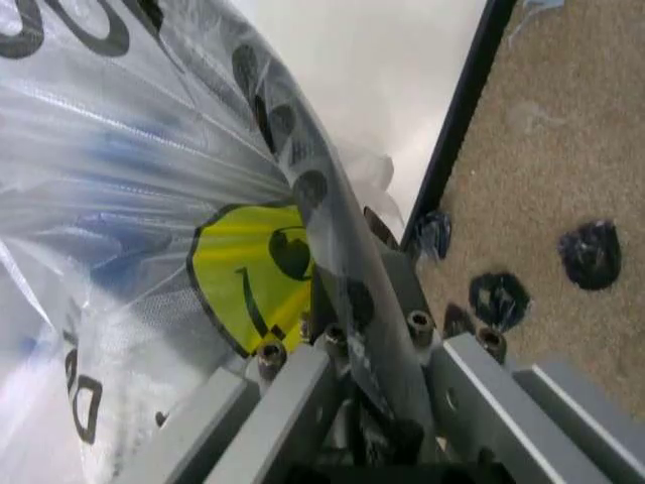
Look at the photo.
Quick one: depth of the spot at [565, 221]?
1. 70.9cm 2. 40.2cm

2

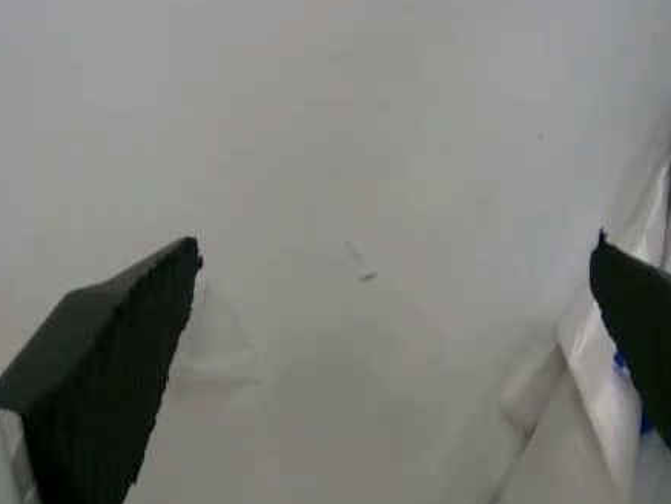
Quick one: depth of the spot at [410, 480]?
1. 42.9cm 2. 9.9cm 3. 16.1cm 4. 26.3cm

1

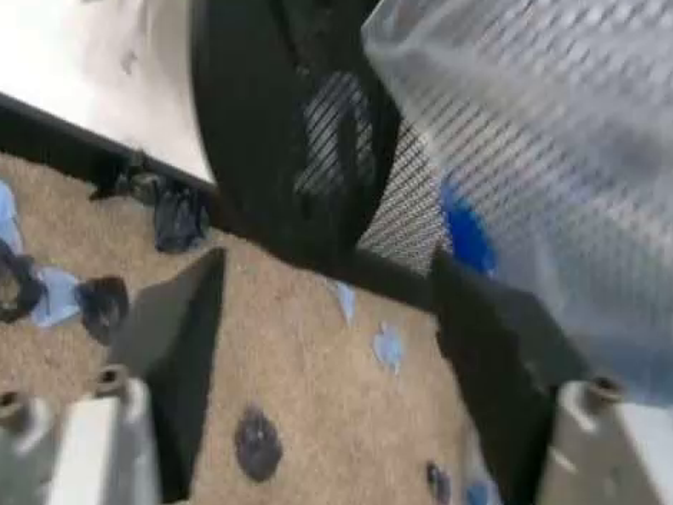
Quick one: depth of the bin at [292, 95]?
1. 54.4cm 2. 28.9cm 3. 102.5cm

2

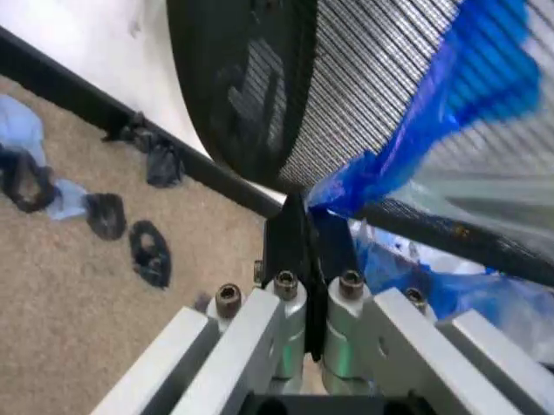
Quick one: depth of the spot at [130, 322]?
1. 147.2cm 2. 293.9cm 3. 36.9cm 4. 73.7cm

3

